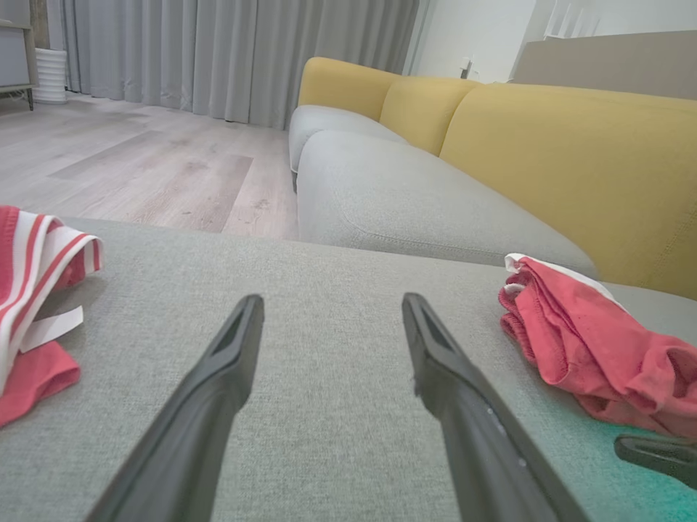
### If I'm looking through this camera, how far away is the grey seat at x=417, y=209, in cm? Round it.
69

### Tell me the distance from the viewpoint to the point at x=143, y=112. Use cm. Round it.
285

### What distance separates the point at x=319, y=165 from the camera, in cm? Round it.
106

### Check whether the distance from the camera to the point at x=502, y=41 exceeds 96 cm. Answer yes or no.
Yes

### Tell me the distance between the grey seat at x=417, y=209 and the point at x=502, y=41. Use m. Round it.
1.70

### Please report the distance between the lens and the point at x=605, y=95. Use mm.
923

